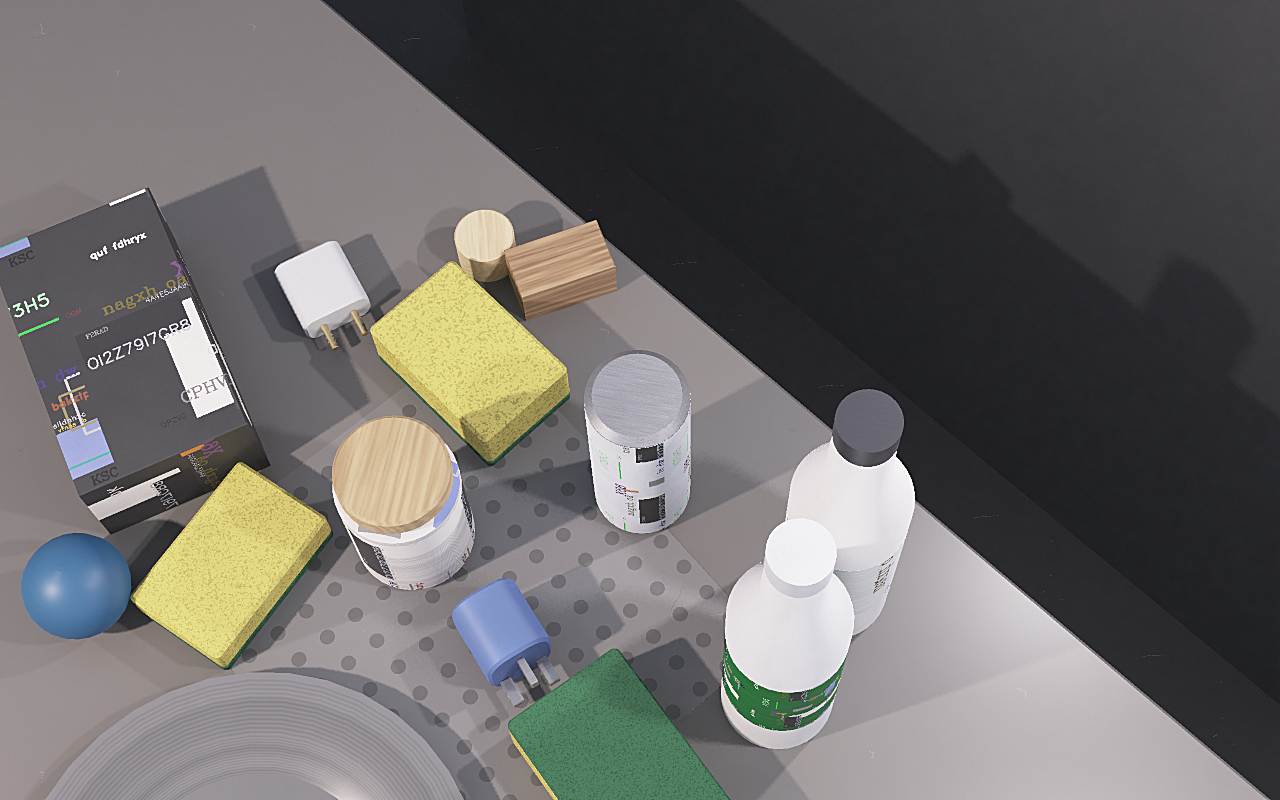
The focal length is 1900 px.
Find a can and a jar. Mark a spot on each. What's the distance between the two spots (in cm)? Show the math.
Can: pixel (639, 440), depth ≈ 93.1 cm
Jar: pixel (403, 502), depth ≈ 95.3 cm
Gap across the image ≈ 12.3 cm
Depth gap = 95.3 - 93.1 = 2.2 cm
Straight-line distance = sqrt(gap across the image^2 + depth gap^2) = sqrt(12.3^2 + 2.2^2) = 12.5 cm
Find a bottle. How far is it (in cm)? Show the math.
Location: (859, 497)
Opposite edges: (790, 489), (908, 526)
Span in the image = sqrt((908 - 790)^2 + (526 - 489)^2) = 124 px
Real span ≈ 5.8 cm
Depth = focal length * real span / span in the image = 1900 * 5.8 / 124 = 88.9 cm
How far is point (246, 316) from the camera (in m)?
1.11
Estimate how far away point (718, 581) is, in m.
1.04
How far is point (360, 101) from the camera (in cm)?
116.9
